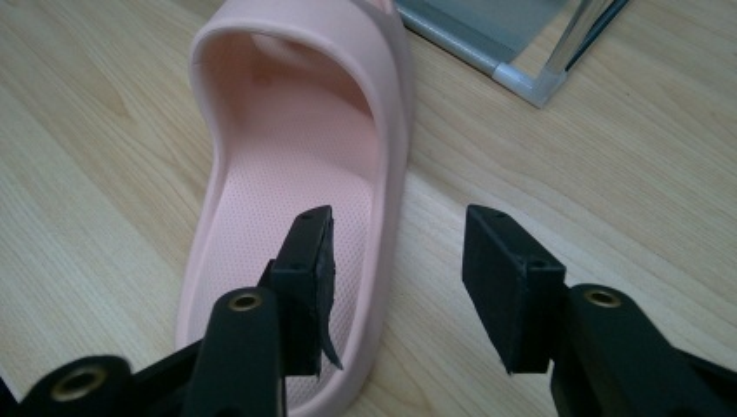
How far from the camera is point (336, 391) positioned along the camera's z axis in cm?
14.3

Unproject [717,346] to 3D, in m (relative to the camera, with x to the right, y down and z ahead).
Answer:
(0.160, 0.063, 0.172)

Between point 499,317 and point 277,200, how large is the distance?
0.387 ft

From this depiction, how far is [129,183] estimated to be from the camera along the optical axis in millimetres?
210

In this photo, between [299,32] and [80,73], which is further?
[80,73]

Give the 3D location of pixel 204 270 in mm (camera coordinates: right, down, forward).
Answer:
(-70, 26, 160)

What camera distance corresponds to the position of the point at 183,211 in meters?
0.20

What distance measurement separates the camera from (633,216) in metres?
0.20

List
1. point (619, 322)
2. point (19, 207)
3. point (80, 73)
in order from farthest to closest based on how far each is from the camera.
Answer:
1. point (80, 73)
2. point (19, 207)
3. point (619, 322)

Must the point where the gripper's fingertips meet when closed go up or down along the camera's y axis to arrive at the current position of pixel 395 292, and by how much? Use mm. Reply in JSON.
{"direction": "down", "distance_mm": 35}

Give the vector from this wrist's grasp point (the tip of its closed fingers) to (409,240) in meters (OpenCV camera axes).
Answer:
(0.012, 0.010, 0.082)

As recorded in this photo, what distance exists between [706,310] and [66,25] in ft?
1.38

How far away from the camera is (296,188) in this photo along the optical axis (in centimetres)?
17.6

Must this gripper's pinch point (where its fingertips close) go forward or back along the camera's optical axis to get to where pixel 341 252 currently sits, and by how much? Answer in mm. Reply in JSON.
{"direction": "forward", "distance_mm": 50}

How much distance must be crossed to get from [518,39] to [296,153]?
6.72 inches

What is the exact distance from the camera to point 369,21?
7.03 inches

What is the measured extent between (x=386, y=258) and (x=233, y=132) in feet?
0.31

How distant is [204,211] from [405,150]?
0.338ft

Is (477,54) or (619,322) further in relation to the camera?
(477,54)

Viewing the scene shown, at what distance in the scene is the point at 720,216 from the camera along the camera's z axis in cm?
19.8

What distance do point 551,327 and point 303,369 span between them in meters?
0.05

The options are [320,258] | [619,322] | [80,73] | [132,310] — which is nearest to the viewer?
[619,322]

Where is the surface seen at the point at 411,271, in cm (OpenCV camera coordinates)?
(2.1, 3.2, 18.8)

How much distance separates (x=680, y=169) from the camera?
210 mm

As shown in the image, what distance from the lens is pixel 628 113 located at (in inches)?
8.88

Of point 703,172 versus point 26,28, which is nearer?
point 703,172

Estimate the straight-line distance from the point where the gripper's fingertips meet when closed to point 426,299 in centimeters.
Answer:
8.2
